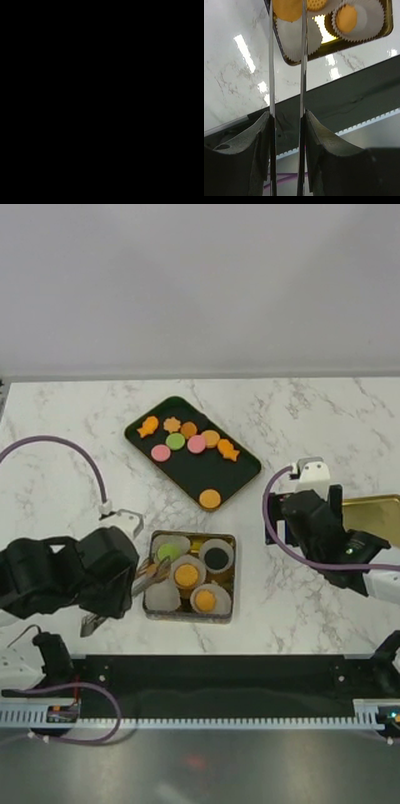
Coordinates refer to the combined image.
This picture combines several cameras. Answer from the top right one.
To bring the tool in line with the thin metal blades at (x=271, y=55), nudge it left.
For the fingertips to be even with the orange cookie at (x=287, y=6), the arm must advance 12.8 centimeters.
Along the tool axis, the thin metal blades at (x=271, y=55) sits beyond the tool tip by 14.5 centimeters.
